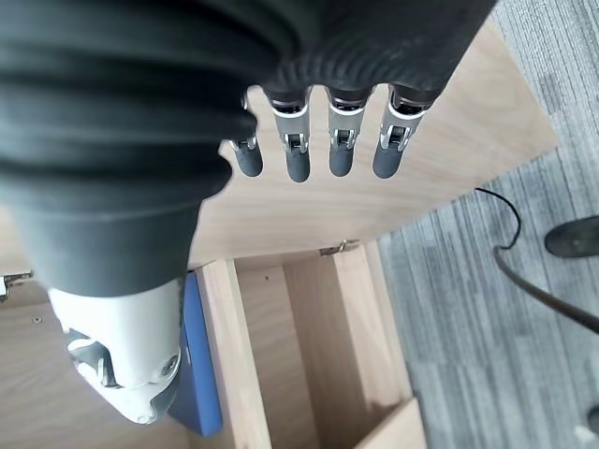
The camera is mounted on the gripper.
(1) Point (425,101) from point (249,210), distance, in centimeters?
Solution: approx 26.2 centimeters
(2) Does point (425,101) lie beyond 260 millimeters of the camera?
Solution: No
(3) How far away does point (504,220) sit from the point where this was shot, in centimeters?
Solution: Around 60.2 centimeters.
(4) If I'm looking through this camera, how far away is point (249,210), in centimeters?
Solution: It's roughly 34.8 centimeters from the lens.
